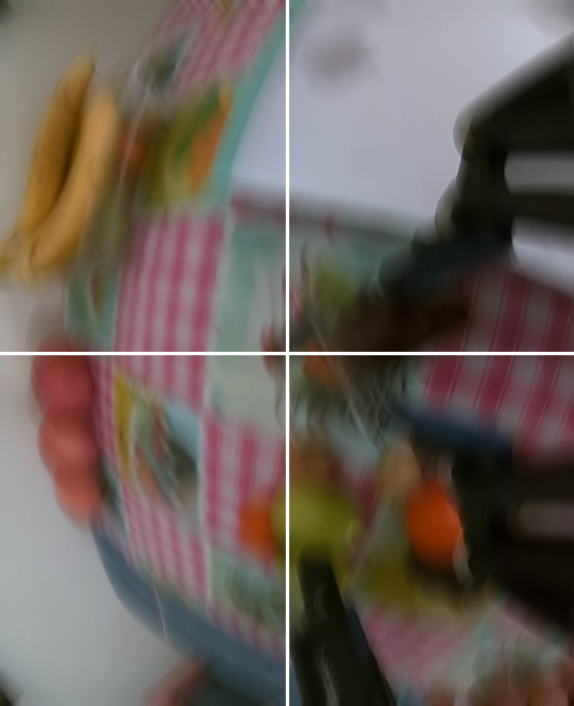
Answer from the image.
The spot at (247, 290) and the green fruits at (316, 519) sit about 0.131 m from each other.
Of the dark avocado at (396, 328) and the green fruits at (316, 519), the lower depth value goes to the dark avocado.
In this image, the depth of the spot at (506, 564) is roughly 0.045 m.
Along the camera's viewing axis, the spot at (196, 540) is 0.235 m out.
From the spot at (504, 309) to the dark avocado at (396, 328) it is 0.058 m.
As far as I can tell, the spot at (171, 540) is 0.255 m from the camera.
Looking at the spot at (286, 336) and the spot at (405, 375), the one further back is the spot at (286, 336).
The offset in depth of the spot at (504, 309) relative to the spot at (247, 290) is -0.059 m.
